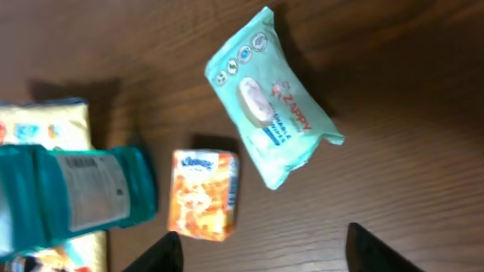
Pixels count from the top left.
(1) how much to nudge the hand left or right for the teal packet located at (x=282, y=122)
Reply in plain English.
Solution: 2 centimetres to the right to line up with the teal packet.
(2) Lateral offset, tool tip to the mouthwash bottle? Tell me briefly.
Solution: Approximately 13 centimetres to the left.
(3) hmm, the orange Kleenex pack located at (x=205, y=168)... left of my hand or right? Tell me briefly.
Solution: Left!
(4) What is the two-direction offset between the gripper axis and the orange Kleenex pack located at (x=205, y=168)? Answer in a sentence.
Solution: The in-plane displacement from the gripper axis to the orange Kleenex pack located at (x=205, y=168) amounts to 4 centimetres to the left and 4 centimetres down.
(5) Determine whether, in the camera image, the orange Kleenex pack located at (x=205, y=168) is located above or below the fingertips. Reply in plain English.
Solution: In the camera image, the orange Kleenex pack located at (x=205, y=168) is above the fingertips.
